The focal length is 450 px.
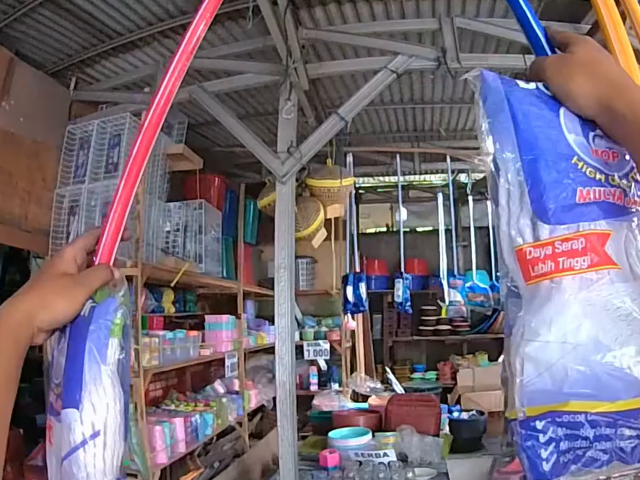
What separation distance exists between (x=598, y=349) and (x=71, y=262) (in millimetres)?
443

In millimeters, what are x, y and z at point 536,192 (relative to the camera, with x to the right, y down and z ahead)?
(143, -34, 270)

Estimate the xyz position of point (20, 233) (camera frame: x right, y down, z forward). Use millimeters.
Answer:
(-1742, -69, 2164)

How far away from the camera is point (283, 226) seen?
2.033 m

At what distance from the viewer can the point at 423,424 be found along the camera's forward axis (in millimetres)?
2792

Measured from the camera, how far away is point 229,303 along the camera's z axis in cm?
409.4

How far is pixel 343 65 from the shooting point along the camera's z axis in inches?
78.12

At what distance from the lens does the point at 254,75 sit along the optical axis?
251.1 centimetres

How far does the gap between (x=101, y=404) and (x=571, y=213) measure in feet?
1.310

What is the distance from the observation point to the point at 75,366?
0.335m

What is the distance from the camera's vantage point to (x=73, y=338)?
35.0cm

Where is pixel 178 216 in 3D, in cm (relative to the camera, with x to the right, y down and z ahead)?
(-91.8, -16.2, 278.4)

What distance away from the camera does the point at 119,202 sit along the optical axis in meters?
0.421

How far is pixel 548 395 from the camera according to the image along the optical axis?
245 millimetres
